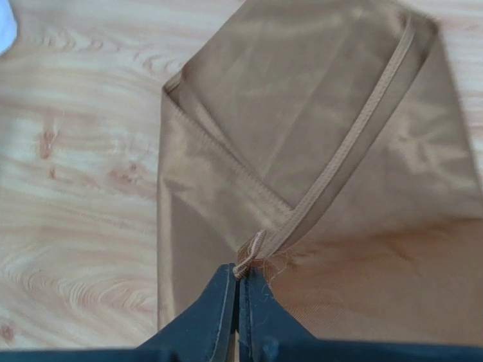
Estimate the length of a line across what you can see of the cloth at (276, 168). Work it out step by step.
Real size ≈ 23.6 cm
Opposite edges: (158, 165), (477, 174)
Size in the image = √((477 - 158)² + (174 - 165)²) = 319 px
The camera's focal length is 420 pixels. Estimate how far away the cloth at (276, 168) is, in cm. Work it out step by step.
Depth = focal length × real size / size in the image = 420 × 23.6 / 319 = 31.1 cm
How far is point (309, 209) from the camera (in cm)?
30.7
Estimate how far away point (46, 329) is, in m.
0.342
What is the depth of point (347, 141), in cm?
30.9
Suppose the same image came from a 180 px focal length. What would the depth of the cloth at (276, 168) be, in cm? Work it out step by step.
Depth = focal length × real size / size in the image = 180 × 23.6 / 319 = 13.3 cm
